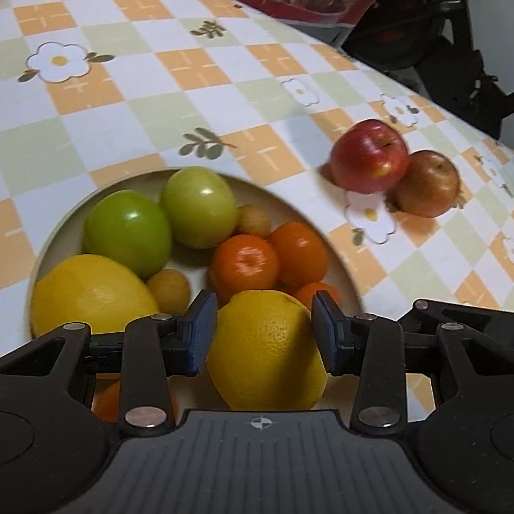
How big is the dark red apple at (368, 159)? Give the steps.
Actual size: about 5.8 cm
Opposite edges: (343, 134), (393, 185)
Size in pixels = sqrt((393 - 343)^2 + (185 - 134)^2) = 71 px
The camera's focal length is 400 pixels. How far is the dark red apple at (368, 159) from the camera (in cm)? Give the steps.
Distance = focal length * actual size / size in pixels = 400 * 5.8 / 71 = 32.7 cm
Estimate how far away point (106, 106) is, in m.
0.279
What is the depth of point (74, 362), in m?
0.076
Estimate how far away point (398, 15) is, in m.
1.256
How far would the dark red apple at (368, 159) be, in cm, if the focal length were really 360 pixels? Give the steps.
Distance = focal length * actual size / size in pixels = 360 * 5.8 / 71 = 29.4 cm
